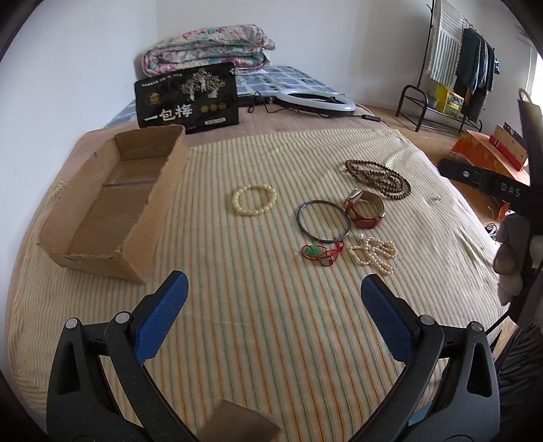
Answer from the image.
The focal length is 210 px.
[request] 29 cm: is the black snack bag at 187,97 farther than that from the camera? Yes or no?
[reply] yes
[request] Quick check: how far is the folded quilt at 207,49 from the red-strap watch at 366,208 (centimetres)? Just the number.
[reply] 115.4
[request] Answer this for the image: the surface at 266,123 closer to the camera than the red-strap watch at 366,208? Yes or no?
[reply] no
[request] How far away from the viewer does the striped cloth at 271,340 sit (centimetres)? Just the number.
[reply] 16.6
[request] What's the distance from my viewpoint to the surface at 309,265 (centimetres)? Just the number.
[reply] 22.2
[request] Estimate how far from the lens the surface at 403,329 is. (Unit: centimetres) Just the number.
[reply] 6.2
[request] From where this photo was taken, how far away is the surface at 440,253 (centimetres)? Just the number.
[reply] 23.2
